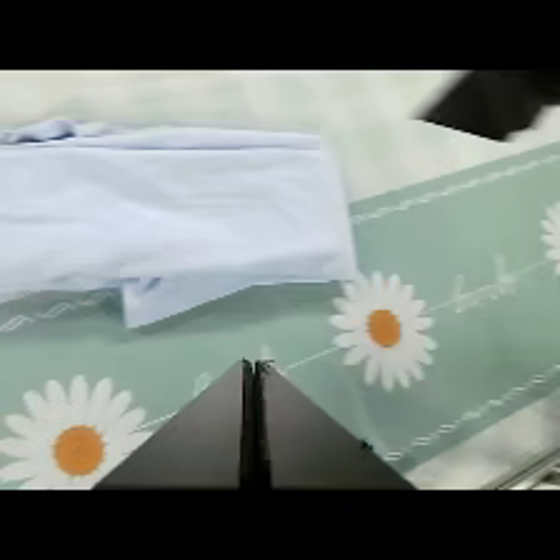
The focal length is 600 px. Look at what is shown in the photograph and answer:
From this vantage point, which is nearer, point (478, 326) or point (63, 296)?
point (63, 296)

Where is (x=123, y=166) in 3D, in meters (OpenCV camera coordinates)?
(-0.124, -0.112, 0.544)

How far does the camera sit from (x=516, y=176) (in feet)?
2.37

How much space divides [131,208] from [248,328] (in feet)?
0.49

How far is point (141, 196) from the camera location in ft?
1.78

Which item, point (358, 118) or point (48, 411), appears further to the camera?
point (358, 118)

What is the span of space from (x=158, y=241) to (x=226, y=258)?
64mm

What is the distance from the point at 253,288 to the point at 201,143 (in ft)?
0.49

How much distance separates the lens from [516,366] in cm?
64.5

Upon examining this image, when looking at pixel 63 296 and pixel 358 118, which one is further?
pixel 358 118

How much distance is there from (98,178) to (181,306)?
135mm

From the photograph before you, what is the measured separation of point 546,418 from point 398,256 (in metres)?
0.23

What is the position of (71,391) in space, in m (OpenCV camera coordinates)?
(-0.150, 0.081, 0.476)

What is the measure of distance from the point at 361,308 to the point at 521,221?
0.836 ft

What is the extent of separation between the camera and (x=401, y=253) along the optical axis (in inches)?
24.84

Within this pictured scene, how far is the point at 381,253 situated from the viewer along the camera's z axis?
0.62 metres

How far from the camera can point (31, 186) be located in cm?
50.8

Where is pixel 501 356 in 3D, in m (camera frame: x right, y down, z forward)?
(0.257, 0.071, 0.642)

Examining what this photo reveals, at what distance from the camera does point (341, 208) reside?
61.6cm

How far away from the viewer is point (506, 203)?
70.4 centimetres

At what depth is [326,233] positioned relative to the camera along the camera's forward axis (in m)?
0.60
